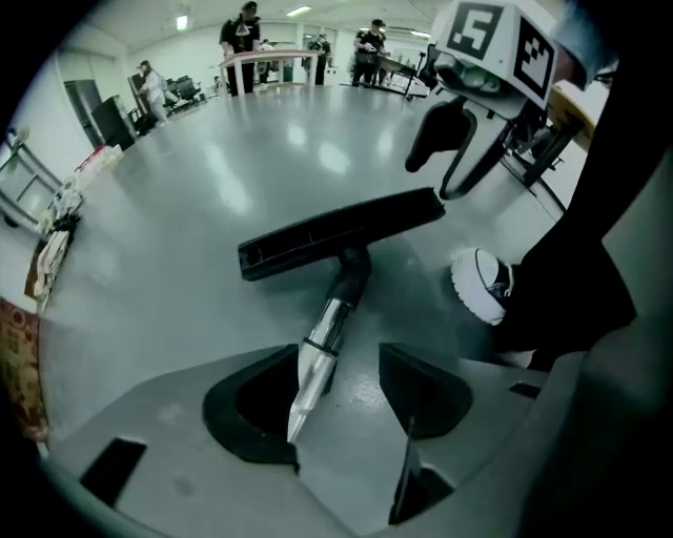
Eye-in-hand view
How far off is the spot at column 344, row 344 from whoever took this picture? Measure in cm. Approx. 52.8cm
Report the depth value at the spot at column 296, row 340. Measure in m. Approx. 0.524m
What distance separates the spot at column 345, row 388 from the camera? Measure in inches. Approx. 18.8in
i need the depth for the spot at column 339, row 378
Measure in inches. Approx. 19.2in
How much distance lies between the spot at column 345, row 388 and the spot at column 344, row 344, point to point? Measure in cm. Approx. 15.9cm
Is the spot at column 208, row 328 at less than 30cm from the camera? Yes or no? No
